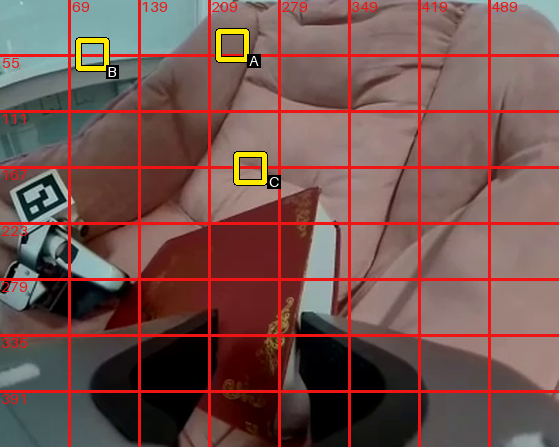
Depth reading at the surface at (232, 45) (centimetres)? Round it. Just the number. 34
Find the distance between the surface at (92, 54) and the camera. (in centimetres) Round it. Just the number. 60
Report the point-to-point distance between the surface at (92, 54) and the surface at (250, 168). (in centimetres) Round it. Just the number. 107
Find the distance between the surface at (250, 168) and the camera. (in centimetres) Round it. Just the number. 37
